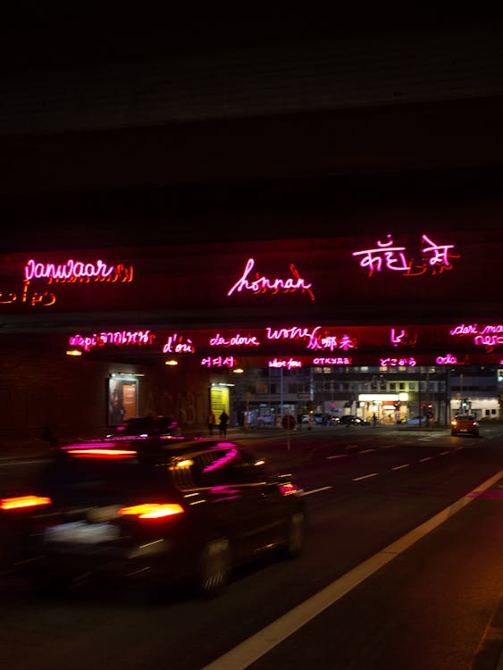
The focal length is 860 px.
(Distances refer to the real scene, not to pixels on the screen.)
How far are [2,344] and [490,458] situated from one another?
21.6 meters

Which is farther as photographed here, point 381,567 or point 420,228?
point 420,228

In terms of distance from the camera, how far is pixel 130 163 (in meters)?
11.1

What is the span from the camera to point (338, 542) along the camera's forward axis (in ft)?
40.7

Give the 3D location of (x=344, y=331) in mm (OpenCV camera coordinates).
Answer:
(4441, -149, 40906)

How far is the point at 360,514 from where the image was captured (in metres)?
16.0

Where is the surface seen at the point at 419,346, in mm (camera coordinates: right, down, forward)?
(8150, 542, 41531)

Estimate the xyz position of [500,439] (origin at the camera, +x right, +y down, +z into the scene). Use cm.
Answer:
(1770, 739, 6078)

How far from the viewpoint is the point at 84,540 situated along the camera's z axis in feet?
26.3

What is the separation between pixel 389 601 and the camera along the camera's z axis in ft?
28.2

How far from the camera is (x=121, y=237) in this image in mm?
16312

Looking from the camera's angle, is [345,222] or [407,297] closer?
[345,222]

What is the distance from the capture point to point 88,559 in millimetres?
7977

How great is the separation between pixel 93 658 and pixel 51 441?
32.6m

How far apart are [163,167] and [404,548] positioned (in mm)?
6160

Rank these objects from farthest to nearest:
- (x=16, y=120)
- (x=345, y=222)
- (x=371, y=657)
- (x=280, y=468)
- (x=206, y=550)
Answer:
1. (x=280, y=468)
2. (x=345, y=222)
3. (x=16, y=120)
4. (x=206, y=550)
5. (x=371, y=657)

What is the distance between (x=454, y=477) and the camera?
2516 centimetres

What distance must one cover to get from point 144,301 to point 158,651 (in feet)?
67.6

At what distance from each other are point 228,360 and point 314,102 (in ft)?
146

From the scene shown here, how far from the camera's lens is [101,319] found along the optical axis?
29.8 m

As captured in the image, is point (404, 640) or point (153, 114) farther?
point (153, 114)

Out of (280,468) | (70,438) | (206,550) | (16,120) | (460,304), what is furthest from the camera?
(70,438)

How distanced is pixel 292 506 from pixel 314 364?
153ft
